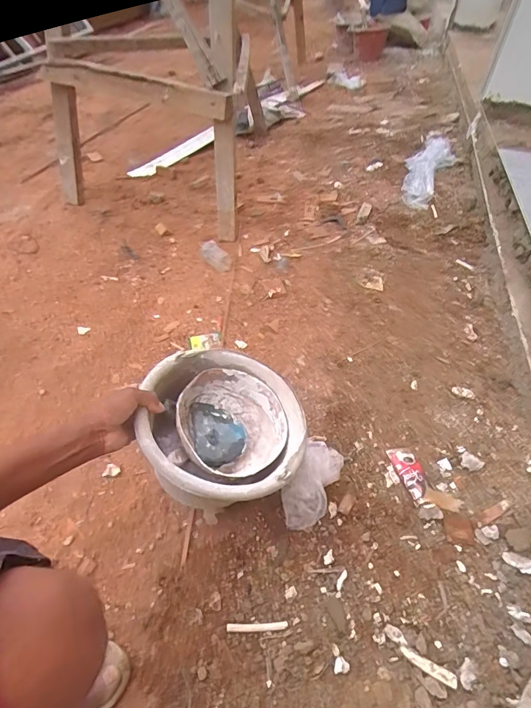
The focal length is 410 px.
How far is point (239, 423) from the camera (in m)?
0.61
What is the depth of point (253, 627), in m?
0.57
